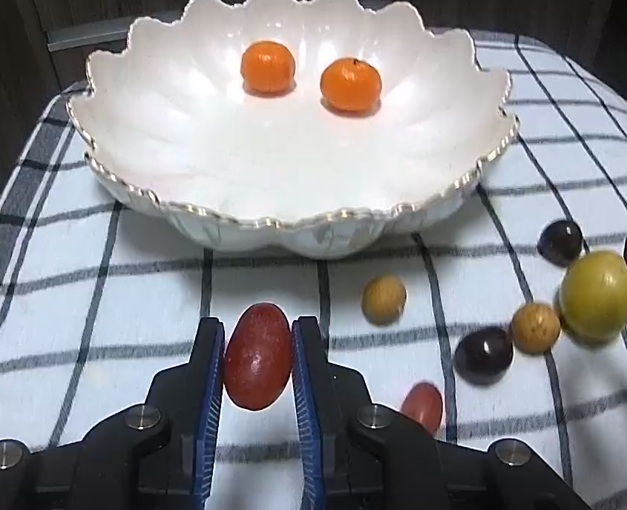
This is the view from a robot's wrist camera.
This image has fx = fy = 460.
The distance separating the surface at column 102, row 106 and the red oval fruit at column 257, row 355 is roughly 22.5 cm.
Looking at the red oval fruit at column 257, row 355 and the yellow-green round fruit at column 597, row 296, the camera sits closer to the red oval fruit.
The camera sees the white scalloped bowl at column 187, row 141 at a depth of 30.8 cm.
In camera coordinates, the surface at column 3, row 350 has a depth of 20.2 cm.
